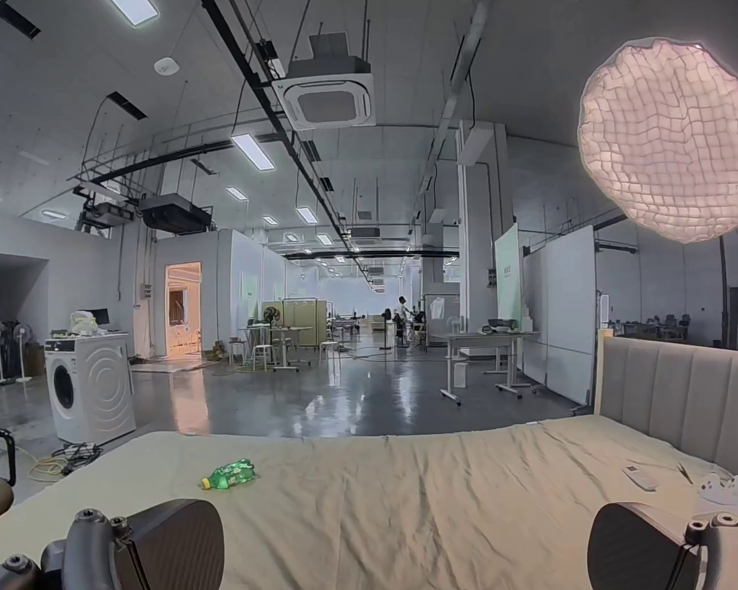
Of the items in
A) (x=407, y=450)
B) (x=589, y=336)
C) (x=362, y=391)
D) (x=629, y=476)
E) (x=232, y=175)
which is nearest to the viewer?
(x=629, y=476)

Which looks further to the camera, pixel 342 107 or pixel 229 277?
pixel 229 277

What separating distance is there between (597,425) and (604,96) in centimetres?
130.9

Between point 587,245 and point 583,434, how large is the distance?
91.33 inches

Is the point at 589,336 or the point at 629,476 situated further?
the point at 589,336

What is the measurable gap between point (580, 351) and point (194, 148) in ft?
20.11

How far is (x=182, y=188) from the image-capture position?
6.75 meters

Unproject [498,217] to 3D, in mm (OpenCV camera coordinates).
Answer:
(2608, -1656, 6274)

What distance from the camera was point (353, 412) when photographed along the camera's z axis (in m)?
3.15

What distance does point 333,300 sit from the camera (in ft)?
25.39

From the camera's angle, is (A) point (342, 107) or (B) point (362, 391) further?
(B) point (362, 391)

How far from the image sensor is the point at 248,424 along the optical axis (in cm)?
282.7

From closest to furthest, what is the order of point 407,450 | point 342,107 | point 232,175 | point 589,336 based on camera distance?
point 407,450
point 589,336
point 342,107
point 232,175

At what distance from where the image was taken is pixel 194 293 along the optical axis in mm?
7125

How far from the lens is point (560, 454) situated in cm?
81.3

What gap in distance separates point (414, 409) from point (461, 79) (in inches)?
176.97

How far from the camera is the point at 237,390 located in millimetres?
4139

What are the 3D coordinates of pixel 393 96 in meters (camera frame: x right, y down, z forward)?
(0.369, -3.837, 5.610)

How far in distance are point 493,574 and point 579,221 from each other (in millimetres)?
9284

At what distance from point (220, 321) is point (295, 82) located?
542.3 centimetres

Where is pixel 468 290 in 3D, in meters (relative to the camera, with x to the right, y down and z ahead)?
(1.925, -0.105, 6.170)

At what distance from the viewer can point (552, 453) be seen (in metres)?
0.83

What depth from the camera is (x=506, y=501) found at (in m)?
0.61
